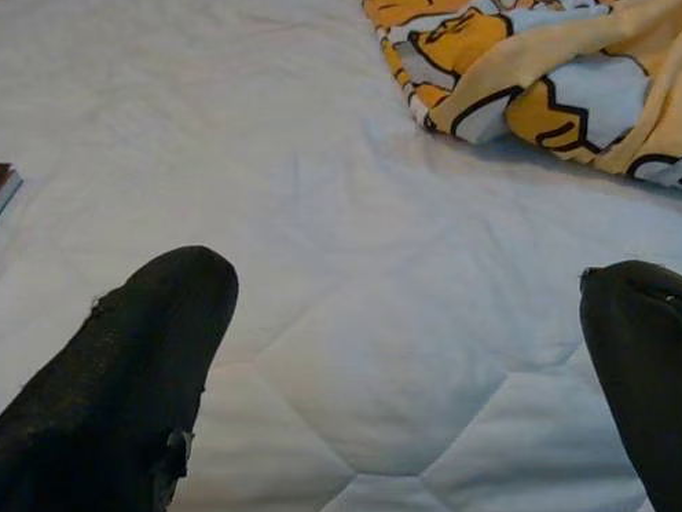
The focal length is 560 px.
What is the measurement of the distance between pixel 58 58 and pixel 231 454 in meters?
0.679

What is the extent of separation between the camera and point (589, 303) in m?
0.099

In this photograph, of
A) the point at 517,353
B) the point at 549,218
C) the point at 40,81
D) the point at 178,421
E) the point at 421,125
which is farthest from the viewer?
the point at 40,81

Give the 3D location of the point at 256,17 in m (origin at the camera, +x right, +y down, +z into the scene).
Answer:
(-0.121, -0.341, 0.801)

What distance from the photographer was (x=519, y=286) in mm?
352

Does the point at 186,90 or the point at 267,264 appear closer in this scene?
the point at 267,264

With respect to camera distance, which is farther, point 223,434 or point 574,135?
point 574,135

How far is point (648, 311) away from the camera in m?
0.079

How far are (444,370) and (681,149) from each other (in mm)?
216

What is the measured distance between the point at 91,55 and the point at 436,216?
606mm

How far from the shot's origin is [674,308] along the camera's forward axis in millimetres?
74

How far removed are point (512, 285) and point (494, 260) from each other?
0.071 ft

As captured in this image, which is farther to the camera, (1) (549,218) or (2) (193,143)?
(2) (193,143)

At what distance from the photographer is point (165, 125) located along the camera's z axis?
1.913 feet

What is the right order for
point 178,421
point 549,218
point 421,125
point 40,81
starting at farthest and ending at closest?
point 40,81 > point 421,125 > point 549,218 > point 178,421

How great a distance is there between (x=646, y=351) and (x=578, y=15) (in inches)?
16.48

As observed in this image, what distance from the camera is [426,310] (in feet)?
1.152

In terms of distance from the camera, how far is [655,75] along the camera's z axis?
39.6 cm

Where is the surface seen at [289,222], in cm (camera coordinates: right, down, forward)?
(-3.9, -2.5, 42.9)

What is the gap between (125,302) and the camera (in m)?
0.078

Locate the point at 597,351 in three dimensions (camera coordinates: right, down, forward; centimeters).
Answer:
(4.4, 1.7, 9.7)

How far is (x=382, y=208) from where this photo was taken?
1.383 feet

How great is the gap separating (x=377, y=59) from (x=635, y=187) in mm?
334
